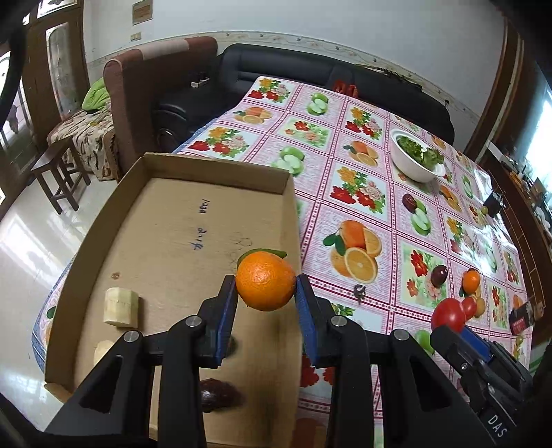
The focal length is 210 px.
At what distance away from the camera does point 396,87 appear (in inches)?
40.81

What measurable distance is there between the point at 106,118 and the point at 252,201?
1.827 meters

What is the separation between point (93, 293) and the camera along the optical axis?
0.156 m

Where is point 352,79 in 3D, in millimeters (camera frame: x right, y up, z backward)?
(576, 974, -1072)

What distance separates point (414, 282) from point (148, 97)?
1.446 metres

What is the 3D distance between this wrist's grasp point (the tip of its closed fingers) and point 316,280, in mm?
101

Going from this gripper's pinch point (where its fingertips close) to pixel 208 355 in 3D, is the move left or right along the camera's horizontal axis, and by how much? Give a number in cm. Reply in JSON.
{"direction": "left", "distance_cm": 2.0}

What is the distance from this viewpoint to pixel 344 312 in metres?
0.193

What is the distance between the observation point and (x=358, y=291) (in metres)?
0.209

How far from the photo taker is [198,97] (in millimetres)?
1125

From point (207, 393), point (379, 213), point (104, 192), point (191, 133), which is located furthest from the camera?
point (104, 192)

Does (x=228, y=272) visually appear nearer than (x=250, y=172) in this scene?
Yes

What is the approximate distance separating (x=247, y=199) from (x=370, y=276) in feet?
0.579

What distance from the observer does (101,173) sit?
4.233 ft

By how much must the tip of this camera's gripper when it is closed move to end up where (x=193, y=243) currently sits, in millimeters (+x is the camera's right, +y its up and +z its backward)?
(-75, 17, -83)

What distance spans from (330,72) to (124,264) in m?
1.509

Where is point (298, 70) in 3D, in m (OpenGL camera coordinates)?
(0.221, 1.046, -1.141)

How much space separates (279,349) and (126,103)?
4.284 ft

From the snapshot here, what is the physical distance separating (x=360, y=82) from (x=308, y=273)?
1.439 metres

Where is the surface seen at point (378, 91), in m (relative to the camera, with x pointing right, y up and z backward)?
(0.754, 0.905, -1.065)

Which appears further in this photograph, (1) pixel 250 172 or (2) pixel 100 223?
(1) pixel 250 172

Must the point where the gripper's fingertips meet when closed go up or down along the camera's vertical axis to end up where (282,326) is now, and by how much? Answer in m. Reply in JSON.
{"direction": "down", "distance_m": 0.052}

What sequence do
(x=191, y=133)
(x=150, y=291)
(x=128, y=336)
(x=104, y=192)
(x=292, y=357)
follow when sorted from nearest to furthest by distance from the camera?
1. (x=128, y=336)
2. (x=292, y=357)
3. (x=150, y=291)
4. (x=191, y=133)
5. (x=104, y=192)

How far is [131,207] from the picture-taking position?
23.0 centimetres

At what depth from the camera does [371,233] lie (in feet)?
0.862

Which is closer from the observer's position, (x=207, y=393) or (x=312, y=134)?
(x=207, y=393)

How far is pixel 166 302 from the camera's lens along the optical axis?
0.556 ft
